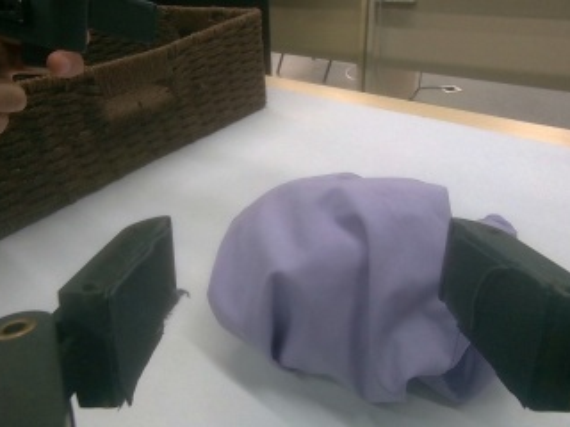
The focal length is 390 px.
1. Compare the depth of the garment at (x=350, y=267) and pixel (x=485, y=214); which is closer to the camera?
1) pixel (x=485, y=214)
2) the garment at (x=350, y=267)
2
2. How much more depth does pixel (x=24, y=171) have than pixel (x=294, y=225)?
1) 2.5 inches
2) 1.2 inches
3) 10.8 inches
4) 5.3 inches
4
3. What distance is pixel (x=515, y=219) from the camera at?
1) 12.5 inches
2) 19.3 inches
1
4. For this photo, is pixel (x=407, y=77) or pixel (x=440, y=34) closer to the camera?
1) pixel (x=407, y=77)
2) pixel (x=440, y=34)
2
